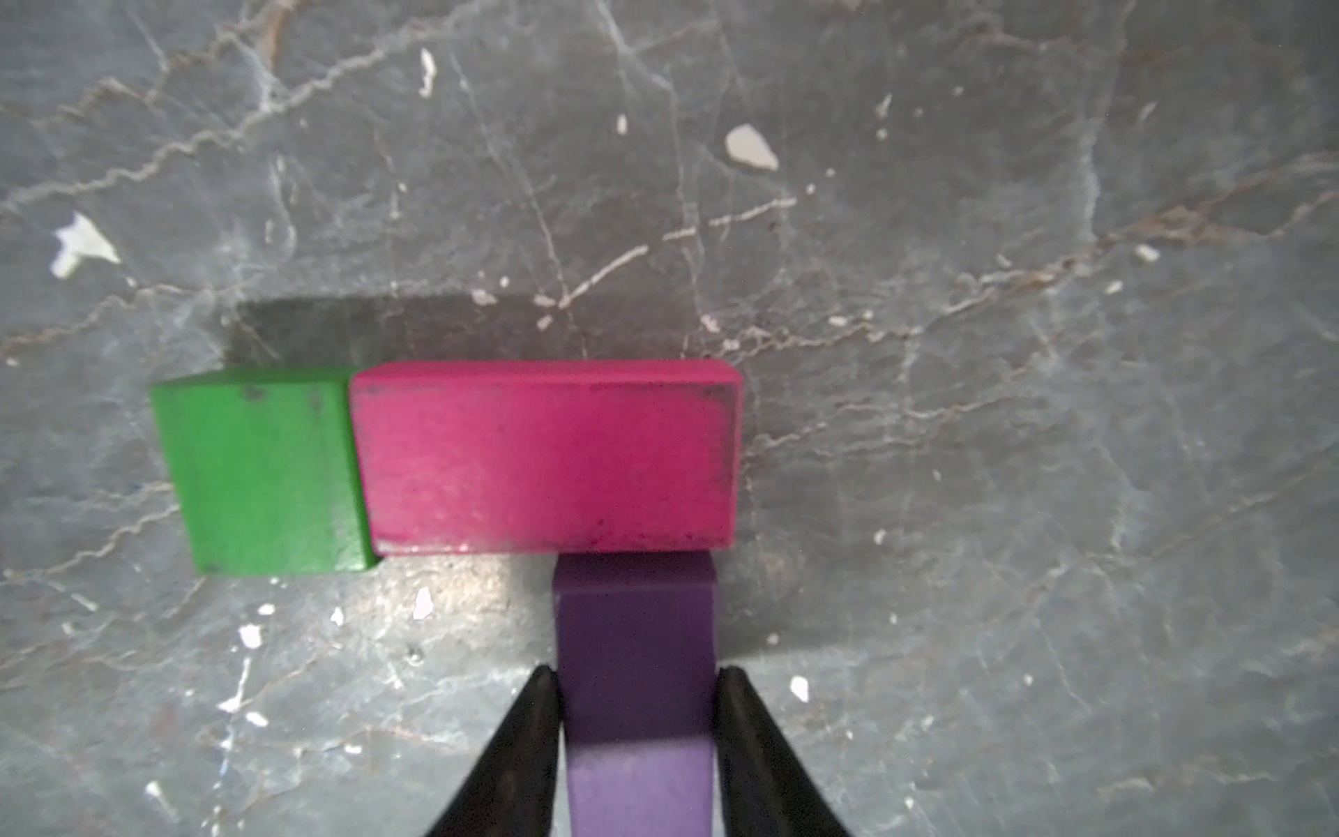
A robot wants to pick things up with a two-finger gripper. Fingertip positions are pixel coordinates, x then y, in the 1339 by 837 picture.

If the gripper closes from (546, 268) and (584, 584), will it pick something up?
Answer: Yes

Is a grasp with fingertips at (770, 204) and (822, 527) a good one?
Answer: No

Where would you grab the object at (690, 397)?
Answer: [[462, 285], [497, 581]]

